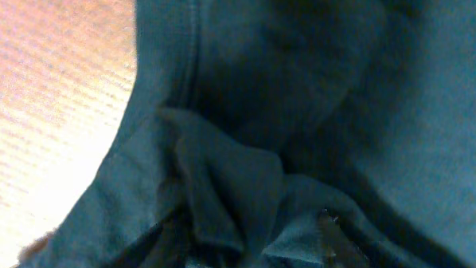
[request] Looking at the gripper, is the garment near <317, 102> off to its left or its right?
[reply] right
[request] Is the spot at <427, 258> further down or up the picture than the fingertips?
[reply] down
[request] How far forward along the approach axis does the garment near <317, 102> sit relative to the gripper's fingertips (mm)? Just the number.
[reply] 29
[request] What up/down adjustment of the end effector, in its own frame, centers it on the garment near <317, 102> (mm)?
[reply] up by 36
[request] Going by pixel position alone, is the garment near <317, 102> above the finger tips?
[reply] yes
